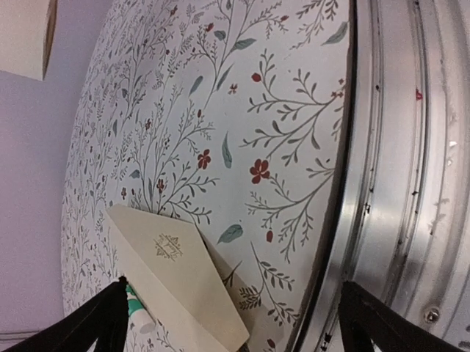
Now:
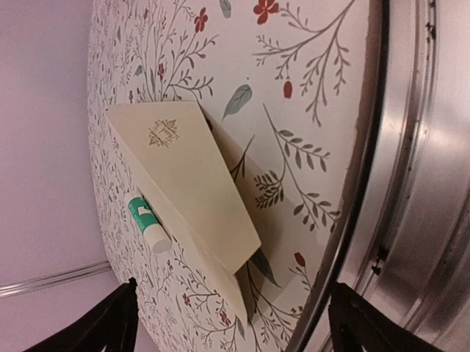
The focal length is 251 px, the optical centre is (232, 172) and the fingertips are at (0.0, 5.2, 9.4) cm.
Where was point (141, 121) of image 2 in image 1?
[144, 228]
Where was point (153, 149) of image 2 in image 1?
[161, 260]
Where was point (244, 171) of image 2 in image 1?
[232, 283]
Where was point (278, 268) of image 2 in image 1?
[254, 349]
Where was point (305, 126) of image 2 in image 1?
[279, 262]
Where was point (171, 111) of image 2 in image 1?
[173, 228]
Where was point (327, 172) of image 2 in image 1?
[292, 291]
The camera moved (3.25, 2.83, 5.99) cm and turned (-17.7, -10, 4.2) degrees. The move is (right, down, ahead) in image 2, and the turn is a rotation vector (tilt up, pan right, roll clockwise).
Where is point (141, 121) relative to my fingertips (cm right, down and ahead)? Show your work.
In image 1: (144, 228)
Lens distortion: small
With the camera's turn undone = (144, 228) rotated by (17.7, 10, -4.2) degrees = (194, 153)
Parallax in x = 194 - 141 = 53 px
Pixels from centre = 194 - 232 = -38 px
Depth = (focal length * move right - pixels from centre * move ahead) / parallax = (251 * 3.25 - (-38) * 5.99) / 53 = (815.75 - (-227.62)) / 53 = 1043.37 / 53 = 19.7 cm
Right of the camera ≈ -7.6 cm
Down from the camera ≈ -4.3 cm
Offset = (right, down, depth) - fingertips = (-7.6, -4.3, 19.7) - (0.0, 5.2, 9.4) = (-7.6, -9.5, 10.3) cm
Is that point where the fingertips would close? no
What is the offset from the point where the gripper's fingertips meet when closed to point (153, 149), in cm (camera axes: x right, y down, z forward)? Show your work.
In image 1: (161, 260)
Lens distortion: small
With the camera's turn undone = (161, 260) rotated by (17.7, 10, -4.2) degrees = (213, 181)
Parallax in x = 213 - 153 = 60 px
Pixels from centre = 213 - 232 = -19 px
Depth = (focal length * move right - pixels from centre * move ahead) / parallax = (251 * 3.25 - (-19) * 5.99) / 60 = (815.75 - (-113.81)) / 60 = 929.56 / 60 = 15.5 cm
Right of the camera ≈ -5.1 cm
Down from the camera ≈ -1.5 cm
Offset = (right, down, depth) - fingertips = (-5.1, -1.5, 15.5) - (0.0, 5.2, 9.4) = (-5.1, -6.7, 6.1) cm
Is that point where the fingertips would close? no
